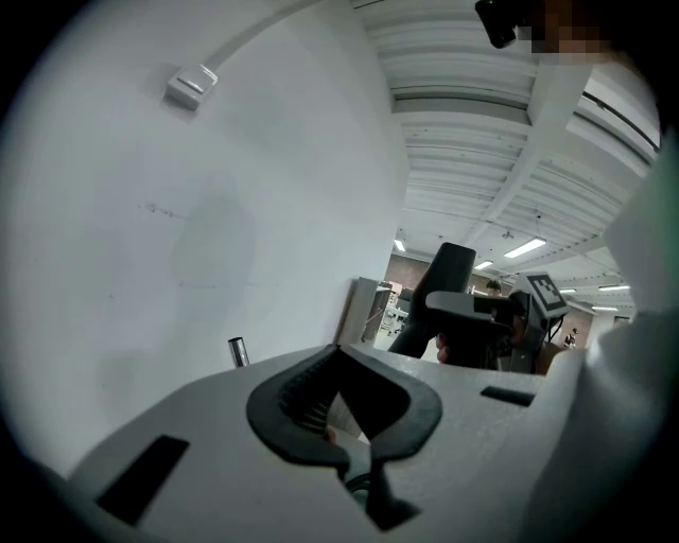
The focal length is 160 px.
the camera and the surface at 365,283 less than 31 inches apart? No.
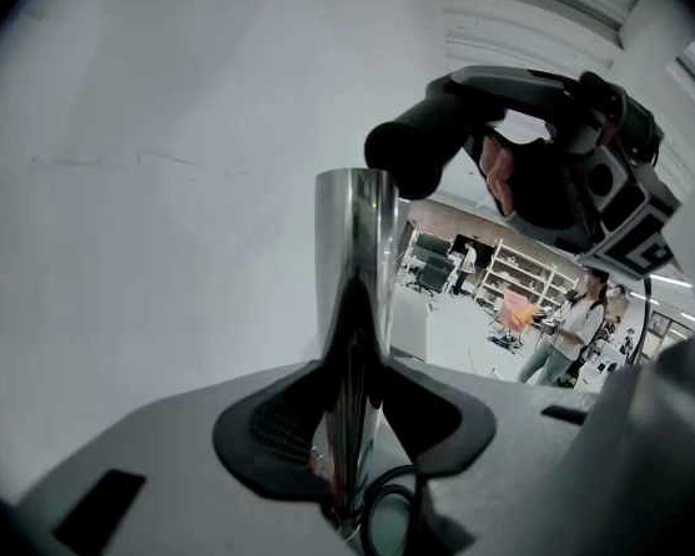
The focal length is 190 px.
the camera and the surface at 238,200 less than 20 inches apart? Yes.
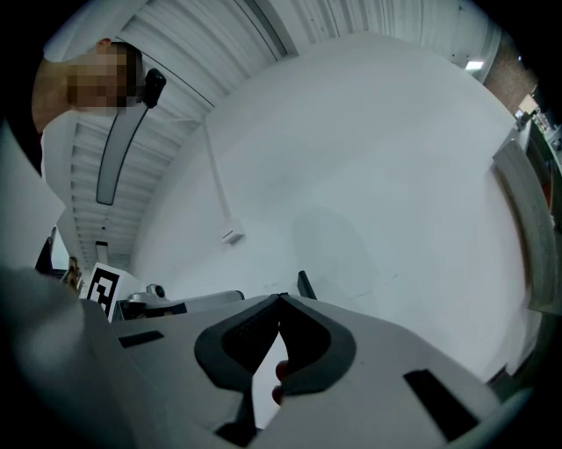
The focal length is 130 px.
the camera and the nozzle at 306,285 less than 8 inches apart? No.
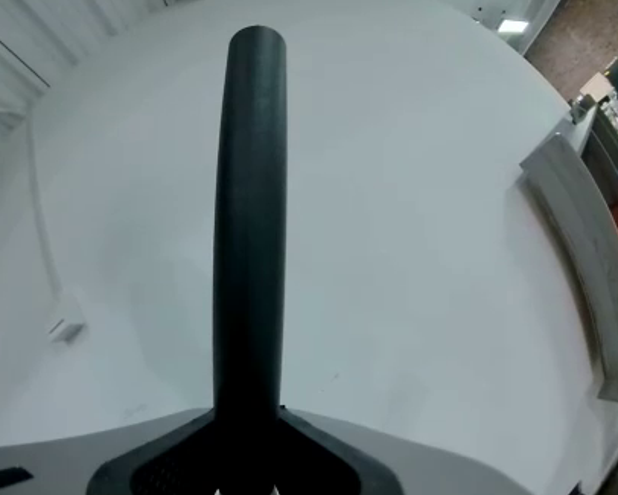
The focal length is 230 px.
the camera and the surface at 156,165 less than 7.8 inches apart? No.
